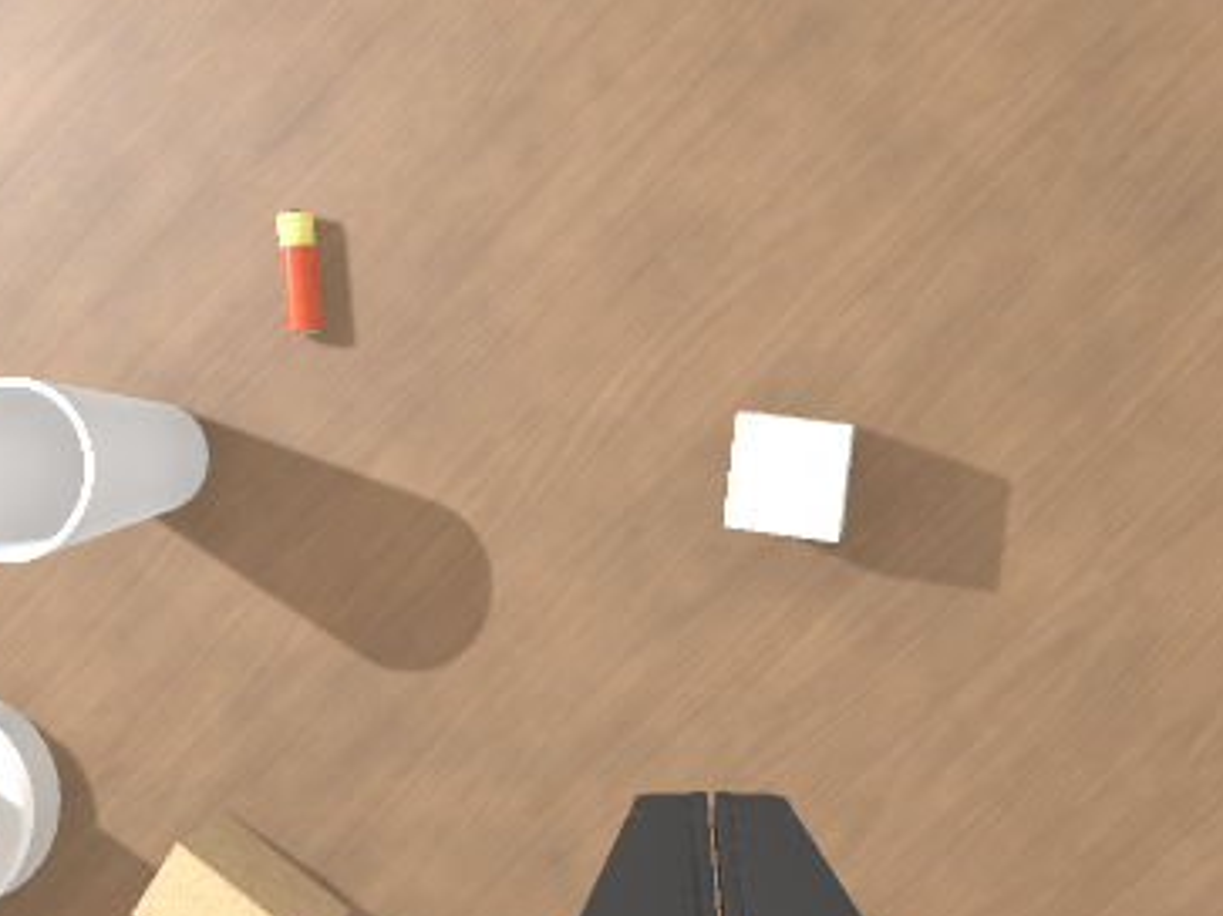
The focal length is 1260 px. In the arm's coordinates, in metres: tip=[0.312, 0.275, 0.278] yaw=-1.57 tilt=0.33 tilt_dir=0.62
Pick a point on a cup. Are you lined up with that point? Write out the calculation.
Cup: pixel (35, 466)
Where the gripper would land: (828, 534)
Error right in the image ≈ -0.313 m
Error up in the image ≈ 0.020 m
Image right, in the arm's axes = (cos(yaw), sin(yaw)) = (cos(-1.57), sin(-1.57)) = (0.001, -1.000)
Image up, in the arm's axes = (-sin(yaw), cos(yaw)) = (1.000, 0.001)
Move = error right × image right + error up × image up = -0.313 × (0.001, -1.000) + 0.020 × (1.000, 0.001) = (0.020, 0.313) m
Target = tip + move = (0.312, 0.275) + (0.020, 0.313) = (0.332, 0.588) m
Length of the move = √(0.020² + 0.313²) = 0.314 m
Lined up (within 0.02 m)? 0.314 ≥ 0.02, so no
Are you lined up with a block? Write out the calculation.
Block: pixel (790, 476)
Where the gripper would land: (828, 534)
Error right in the image ≈ -0.013 m
Error up in the image ≈ 0.024 m
Image right, in the arm's axes = (cos(yaw), sin(yaw)) = (cos(-1.57), sin(-1.57)) = (0.001, -1.000)
Image up, in the arm's axes = (-sin(yaw), cos(yaw)) = (1.000, 0.001)
Move = error right × image right + error up × image up = -0.013 × (0.001, -1.000) + 0.024 × (1.000, 0.001) = (0.024, 0.013) m
Target = tip + move = (0.312, 0.275) + (0.024, 0.013) = (0.336, 0.288) m
Length of the move = √(0.024² + 0.013²) = 0.027 m
Lined up (within 0.02 m)? 0.027 ≥ 0.02, so no
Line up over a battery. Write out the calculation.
Battery: pixel (298, 274)
Where the gripper would land: (828, 534)
Error right in the image ≈ -0.220 m
Error up in the image ≈ 0.100 m
Image right, in the arm's axes = (cos(yaw), sin(yaw)) = (cos(-1.57), sin(-1.57)) = (0.001, -1.000)
Image up, in the arm's axes = (-sin(yaw), cos(yaw)) = (1.000, 0.001)
Move = error right × image right + error up × image up = -0.220 × (0.001, -1.000) + 0.100 × (1.000, 0.001) = (0.100, 0.220) m
Target = tip + move = (0.312, 0.275) + (0.100, 0.220) = (0.412, 0.495) m
Length of the move = √(0.100² + 0.220²) = 0.242 m
Lined up before moving (within 0.02 m)? 0.242 ≥ 0.02, so no
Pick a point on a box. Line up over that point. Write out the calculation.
Box: pixel (240, 914)
Where the gripper would land: (828, 534)
Error right in the image ≈ -0.223 m
Error up in the image ≈ -0.151 m
Image right, in the arm's axes = (cos(yaw), sin(yaw)) = (cos(-1.57), sin(-1.57)) = (0.001, -1.000)
Image up, in the arm's axes = (-sin(yaw), cos(yaw)) = (1.000, 0.001)
Move = error right × image right + error up × image up = -0.223 × (0.001, -1.000) + (-0.151) × (1.000, 0.001) = (-0.151, 0.223) m
Target = tip + move = (0.312, 0.275) + (-0.151, 0.223) = (0.161, 0.498) m
Length of the move = √((-0.151)² + 0.223²) = 0.269 m
Lined up before moving (within 0.02 m)? 0.269 ≥ 0.02, so no
